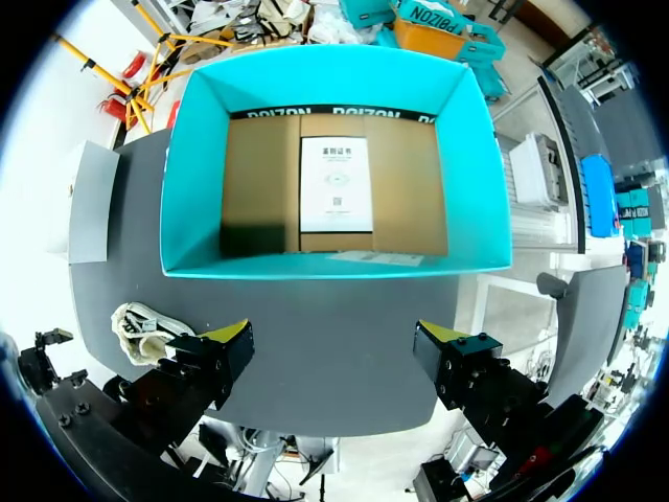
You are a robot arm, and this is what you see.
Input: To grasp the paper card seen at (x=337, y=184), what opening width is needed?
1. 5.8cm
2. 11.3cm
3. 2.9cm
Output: 2
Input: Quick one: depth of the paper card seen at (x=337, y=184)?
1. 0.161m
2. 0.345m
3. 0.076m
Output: 2
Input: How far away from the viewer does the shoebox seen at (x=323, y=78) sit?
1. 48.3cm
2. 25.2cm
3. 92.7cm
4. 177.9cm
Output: 2
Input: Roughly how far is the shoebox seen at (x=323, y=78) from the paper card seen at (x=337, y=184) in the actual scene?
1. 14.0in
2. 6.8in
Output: 2
